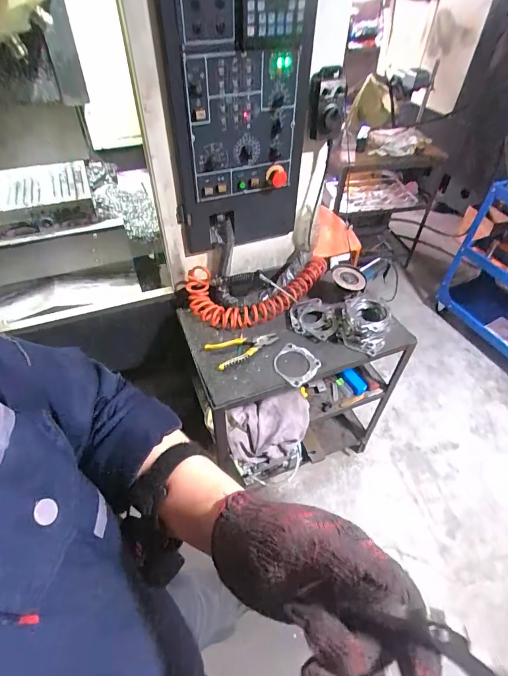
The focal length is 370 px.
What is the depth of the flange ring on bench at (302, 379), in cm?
98.2
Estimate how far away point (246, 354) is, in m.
1.000
